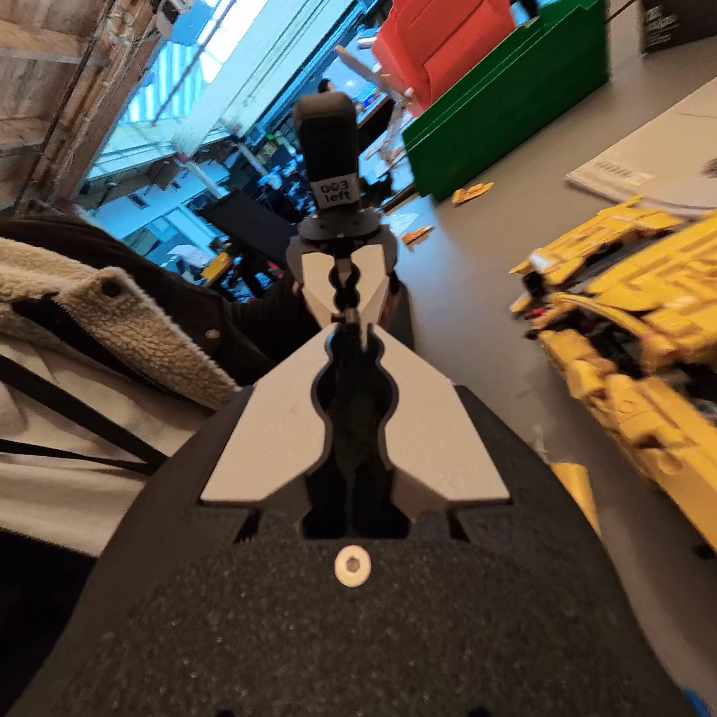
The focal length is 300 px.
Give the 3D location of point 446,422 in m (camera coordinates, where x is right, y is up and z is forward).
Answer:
(0.024, -0.017, 0.082)

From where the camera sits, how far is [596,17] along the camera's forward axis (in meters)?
0.371

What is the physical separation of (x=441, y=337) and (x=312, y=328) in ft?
0.621

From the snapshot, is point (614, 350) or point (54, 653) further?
point (614, 350)

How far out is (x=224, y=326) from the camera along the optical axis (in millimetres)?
388

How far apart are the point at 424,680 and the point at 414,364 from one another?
0.254 feet

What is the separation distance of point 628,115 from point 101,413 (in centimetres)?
62.0

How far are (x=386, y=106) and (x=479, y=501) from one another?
132.03 inches

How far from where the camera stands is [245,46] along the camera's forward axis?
468.4 centimetres

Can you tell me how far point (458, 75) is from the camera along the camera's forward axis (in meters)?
0.831

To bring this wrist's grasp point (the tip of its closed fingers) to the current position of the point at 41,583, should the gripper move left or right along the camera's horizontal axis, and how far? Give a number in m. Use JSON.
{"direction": "left", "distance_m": 0.184}

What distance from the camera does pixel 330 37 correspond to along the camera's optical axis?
15.291 ft

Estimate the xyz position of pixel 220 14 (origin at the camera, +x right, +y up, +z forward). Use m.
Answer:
(-1.962, 4.906, 4.288)

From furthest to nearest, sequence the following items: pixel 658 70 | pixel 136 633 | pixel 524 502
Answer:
1. pixel 658 70
2. pixel 524 502
3. pixel 136 633

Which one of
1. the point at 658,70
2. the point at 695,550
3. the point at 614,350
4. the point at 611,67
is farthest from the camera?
the point at 611,67

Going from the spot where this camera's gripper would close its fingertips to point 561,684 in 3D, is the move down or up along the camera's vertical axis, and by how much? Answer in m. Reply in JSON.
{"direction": "down", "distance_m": 0.057}

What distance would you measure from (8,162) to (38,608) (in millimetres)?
6096

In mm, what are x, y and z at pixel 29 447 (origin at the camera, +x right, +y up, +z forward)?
(-224, -61, 205)

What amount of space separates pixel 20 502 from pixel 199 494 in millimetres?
233

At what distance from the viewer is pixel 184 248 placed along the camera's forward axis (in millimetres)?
3437

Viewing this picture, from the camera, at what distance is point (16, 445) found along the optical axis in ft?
0.659

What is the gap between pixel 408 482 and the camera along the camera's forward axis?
6.8 centimetres

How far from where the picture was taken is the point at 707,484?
0.344 feet

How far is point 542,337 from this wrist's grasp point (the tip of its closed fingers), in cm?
12.9

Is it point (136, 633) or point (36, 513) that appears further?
point (36, 513)

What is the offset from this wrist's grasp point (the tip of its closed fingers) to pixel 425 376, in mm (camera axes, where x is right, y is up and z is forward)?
(23, -21, -53)
